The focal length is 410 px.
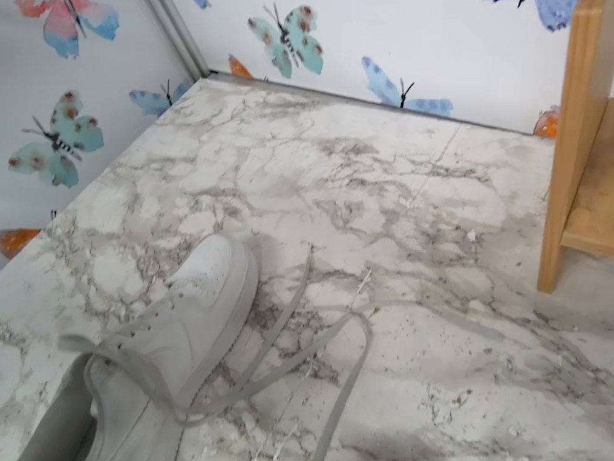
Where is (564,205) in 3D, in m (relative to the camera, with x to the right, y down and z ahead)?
(0.170, -0.015, 0.254)

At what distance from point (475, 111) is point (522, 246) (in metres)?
0.199

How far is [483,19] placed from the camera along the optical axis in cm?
42.2

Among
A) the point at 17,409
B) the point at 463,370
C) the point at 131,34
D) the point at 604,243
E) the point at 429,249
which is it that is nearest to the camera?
the point at 604,243

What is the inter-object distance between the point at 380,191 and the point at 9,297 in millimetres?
511

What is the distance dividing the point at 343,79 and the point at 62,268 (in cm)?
46.2

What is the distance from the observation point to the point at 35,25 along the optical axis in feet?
2.165

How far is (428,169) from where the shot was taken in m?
0.462

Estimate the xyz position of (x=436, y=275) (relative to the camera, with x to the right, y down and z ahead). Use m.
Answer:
(0.125, 0.041, 0.374)

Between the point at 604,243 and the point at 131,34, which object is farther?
the point at 131,34

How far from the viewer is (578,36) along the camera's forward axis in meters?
0.187

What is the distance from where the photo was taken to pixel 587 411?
10.41 inches

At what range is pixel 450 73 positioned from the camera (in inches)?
19.11

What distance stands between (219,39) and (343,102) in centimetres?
28.1

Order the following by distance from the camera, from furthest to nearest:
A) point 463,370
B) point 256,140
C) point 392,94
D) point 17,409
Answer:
point 256,140 > point 392,94 > point 17,409 > point 463,370

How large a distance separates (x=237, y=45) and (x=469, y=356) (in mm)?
617

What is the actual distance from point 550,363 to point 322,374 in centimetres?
18.8

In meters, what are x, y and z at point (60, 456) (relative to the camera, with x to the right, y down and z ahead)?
(-0.175, 0.152, 0.299)

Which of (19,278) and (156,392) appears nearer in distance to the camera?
(156,392)

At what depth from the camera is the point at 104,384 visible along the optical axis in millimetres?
303

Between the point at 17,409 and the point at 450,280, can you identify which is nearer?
the point at 450,280

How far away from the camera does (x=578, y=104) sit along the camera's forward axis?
0.206 metres

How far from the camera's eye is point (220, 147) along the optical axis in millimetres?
634
